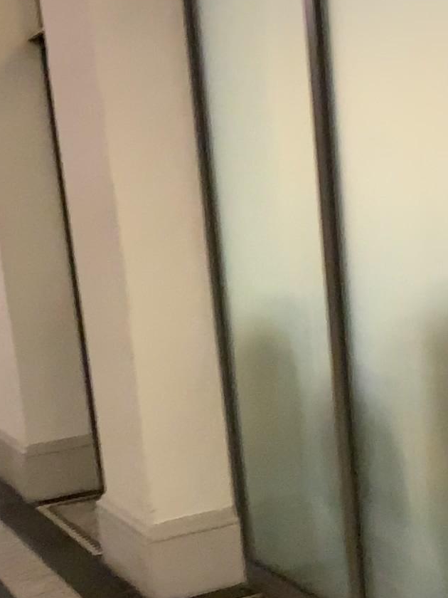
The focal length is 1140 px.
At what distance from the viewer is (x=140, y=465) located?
13.0ft

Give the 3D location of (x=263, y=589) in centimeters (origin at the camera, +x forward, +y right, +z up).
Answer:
(401, 14, -104)

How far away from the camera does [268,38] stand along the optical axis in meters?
3.48

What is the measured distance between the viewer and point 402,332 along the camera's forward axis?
9.82 ft

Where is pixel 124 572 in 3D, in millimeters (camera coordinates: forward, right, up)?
(4046, -361, -992)

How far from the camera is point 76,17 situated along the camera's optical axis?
3.91 m

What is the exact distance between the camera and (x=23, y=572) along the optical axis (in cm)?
440

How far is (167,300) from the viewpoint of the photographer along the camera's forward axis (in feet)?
12.9

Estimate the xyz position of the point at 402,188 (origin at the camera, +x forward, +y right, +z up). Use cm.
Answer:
(292, 45, 28)

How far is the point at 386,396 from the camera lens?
122 inches

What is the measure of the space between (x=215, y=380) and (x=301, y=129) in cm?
114

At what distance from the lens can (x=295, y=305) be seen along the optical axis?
139 inches

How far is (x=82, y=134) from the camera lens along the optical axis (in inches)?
158
